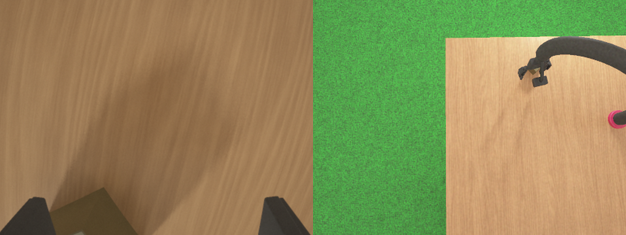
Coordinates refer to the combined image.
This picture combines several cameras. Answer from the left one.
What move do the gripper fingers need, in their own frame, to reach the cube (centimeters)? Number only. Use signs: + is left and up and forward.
(3.4, -2.2, 1.8)
